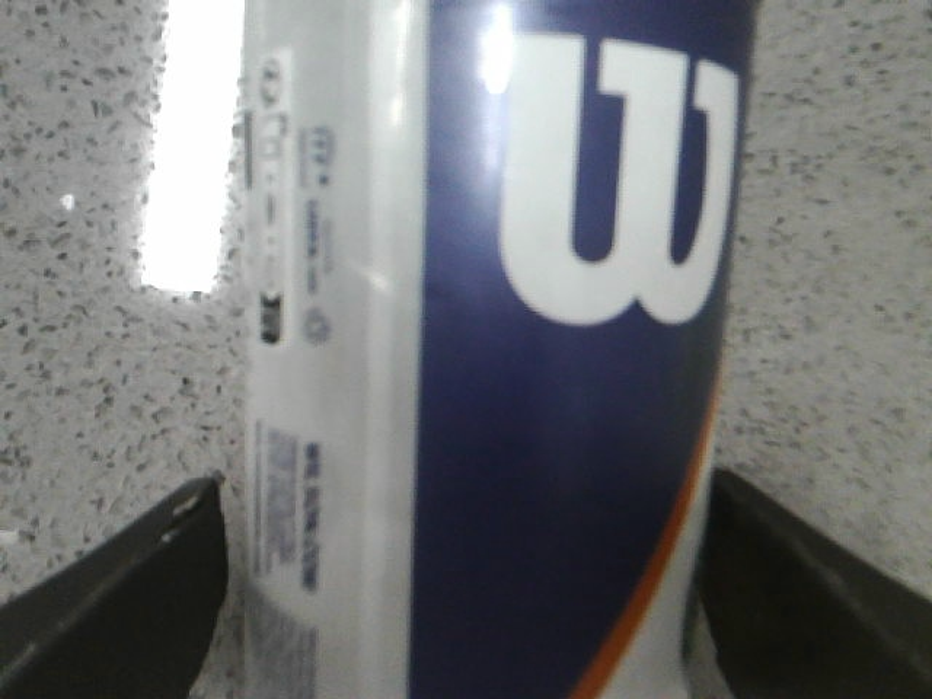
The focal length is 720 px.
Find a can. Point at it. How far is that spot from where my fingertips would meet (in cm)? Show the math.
Where the fingertips would meet: pixel (479, 529), depth ≈ 11.7 cm
Can: pixel (490, 182), depth ≈ 7.3 cm
Forward = object depth - fingertip depth = 7.3 - 11.7 = -4.4 cm
Right of the fingertips ≈ 0.0 cm
Down from the fingertips ≈ -4.7 cm
Straight-line distance = √(forward² + right² + down²) = √((-4.4)² + 0.0² + (-4.7)²) = 6.4 cm
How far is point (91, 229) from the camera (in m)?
0.14
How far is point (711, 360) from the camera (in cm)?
8.9
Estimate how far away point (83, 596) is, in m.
0.08
